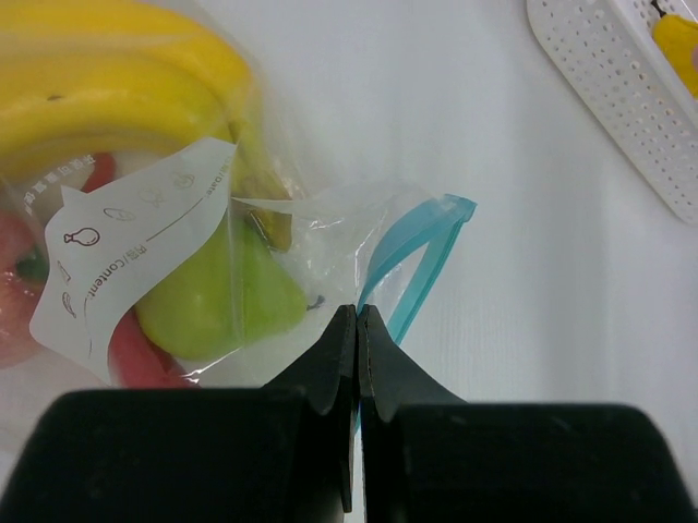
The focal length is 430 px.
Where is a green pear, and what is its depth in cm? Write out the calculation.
Pixel: (229, 299)
Edge pixels: (173, 356), (273, 259)
Span in pixels = sqrt((273 - 173)^2 + (356 - 259)^2) = 139 px
True span: about 6.9 cm
Depth = focal length * true span / span in pixels = 430 * 6.9 / 139 = 21.3 cm
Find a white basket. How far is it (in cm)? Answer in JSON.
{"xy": [600, 43], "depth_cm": 31.3}
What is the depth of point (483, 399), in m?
0.320
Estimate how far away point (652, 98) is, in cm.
31.8
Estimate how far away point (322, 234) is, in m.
0.264
